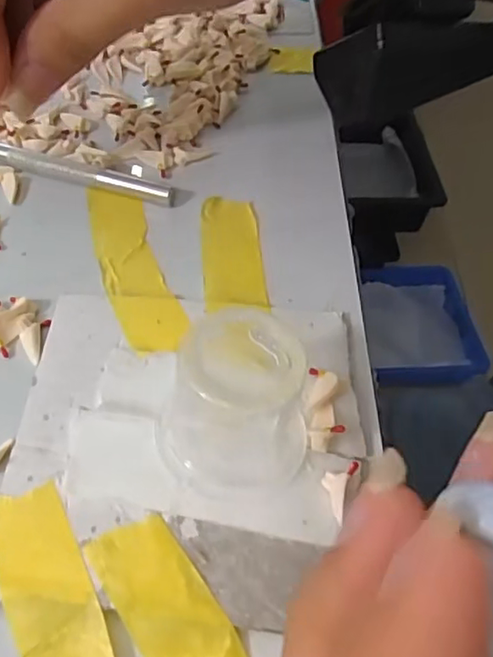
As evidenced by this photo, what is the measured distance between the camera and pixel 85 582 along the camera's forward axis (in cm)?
12.8

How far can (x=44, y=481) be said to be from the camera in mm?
143

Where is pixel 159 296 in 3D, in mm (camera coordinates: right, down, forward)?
(-29, -11, 185)

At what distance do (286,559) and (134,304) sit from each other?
8.7 cm

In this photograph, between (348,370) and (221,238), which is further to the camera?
(221,238)

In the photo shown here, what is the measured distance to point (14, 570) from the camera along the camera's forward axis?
0.421 feet

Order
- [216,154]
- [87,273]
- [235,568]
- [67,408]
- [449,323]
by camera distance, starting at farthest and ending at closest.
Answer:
[449,323]
[216,154]
[87,273]
[67,408]
[235,568]

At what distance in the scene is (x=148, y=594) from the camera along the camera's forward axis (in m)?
0.128

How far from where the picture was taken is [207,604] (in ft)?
0.425

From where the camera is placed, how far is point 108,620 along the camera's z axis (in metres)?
0.125

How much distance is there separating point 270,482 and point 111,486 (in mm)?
39

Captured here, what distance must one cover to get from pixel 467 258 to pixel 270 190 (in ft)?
4.796

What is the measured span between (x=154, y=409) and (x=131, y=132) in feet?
0.425

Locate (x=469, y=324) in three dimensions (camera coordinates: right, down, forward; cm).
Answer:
(38.9, -0.8, 113.8)

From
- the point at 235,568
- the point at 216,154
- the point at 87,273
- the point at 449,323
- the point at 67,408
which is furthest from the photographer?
the point at 449,323

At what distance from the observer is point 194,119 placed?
0.237 m

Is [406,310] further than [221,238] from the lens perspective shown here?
Yes

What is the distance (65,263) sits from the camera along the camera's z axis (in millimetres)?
194

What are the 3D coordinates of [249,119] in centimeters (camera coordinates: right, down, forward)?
(0.0, -8.8, 25.1)

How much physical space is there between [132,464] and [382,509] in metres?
0.076

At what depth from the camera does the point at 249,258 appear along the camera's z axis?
0.660 ft

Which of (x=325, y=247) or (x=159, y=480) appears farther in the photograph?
(x=325, y=247)

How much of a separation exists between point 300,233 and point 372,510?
0.139 meters
